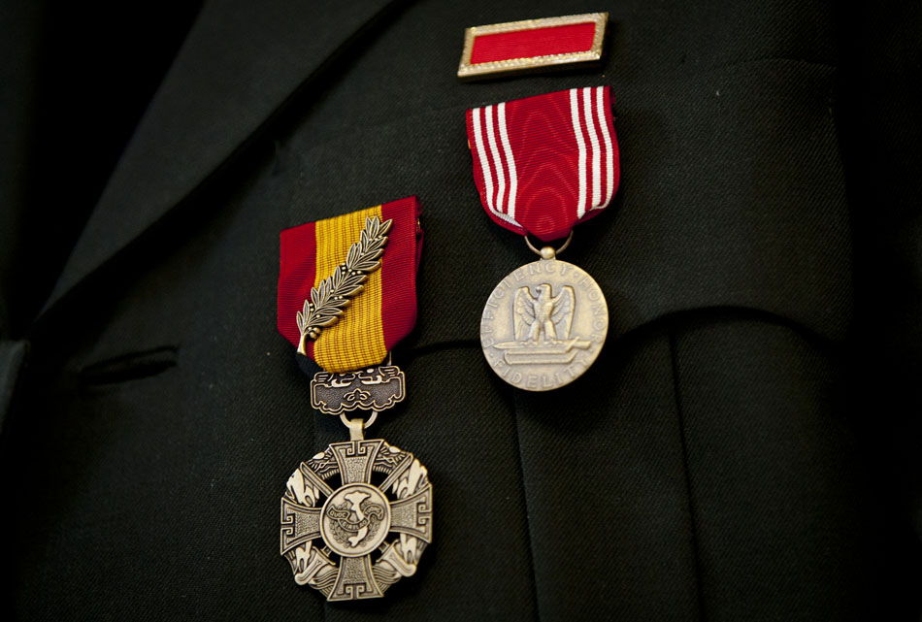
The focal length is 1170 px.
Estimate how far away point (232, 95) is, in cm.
34.0
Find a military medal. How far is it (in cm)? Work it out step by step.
Position in the image: (351, 348)
Opposite edges: (351, 214), (354, 599)
Size in the image = √((354 - 351)² + (599 - 214)²) = 385 px
Real size ≈ 9.1 cm
Distance = focal length × real size / size in the image = 1170 × 9.1 / 385 = 27.7 cm
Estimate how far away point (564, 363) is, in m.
0.26
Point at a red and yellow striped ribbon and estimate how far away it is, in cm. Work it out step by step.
Position in the image: (377, 294)
Opposite edges: (326, 370), (380, 205)
Size in the image = √((380 - 326)² + (370 - 205)²) = 174 px
Real size ≈ 4.2 cm
Distance = focal length × real size / size in the image = 1170 × 4.2 / 174 = 28.2 cm
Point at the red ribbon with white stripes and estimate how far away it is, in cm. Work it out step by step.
Position in the image: (544, 160)
Opposite edges: (480, 199), (610, 119)
Size in the image = √((610 - 480)² + (199 - 119)²) = 153 px
Real size ≈ 3.6 cm
Distance = focal length × real size / size in the image = 1170 × 3.6 / 153 = 27.5 cm
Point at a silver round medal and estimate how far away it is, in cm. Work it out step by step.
Position in the image: (356, 518)
Opposite edges: (315, 588), (397, 448)
Size in the image = √((397 - 315)² + (588 - 448)²) = 162 px
Real size ≈ 3.7 cm
Distance = focal length × real size / size in the image = 1170 × 3.7 / 162 = 26.7 cm
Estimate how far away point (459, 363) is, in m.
0.28
